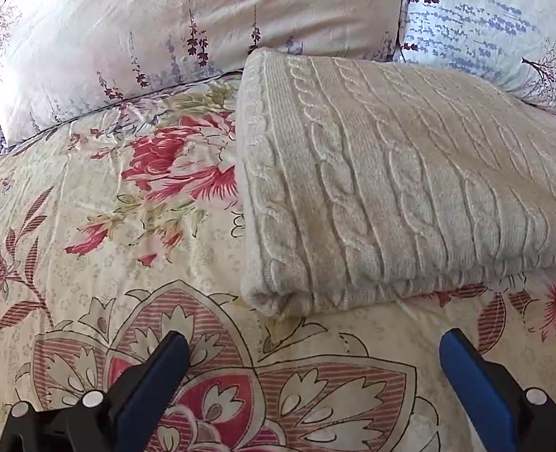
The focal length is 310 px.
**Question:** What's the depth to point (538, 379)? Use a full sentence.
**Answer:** Relative to the camera, point (538, 379) sits at a depth of 8.8 cm.

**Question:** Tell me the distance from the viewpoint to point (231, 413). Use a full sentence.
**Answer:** The image puts point (231, 413) at a depth of 9.9 cm.

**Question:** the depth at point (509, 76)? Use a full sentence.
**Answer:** Looking through the camera, point (509, 76) is about 26.4 cm away.

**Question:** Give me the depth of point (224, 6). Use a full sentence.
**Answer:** Point (224, 6) sits 22.8 cm from the camera.

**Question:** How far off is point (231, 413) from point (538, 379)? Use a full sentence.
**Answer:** distance from point (538, 379) to point (231, 413) is roughly 13.7 cm

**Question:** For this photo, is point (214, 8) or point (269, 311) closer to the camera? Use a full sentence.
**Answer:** Comparing point (214, 8) with point (269, 311), the nearer to the camera is point (269, 311).

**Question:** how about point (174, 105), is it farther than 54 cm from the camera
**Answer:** no

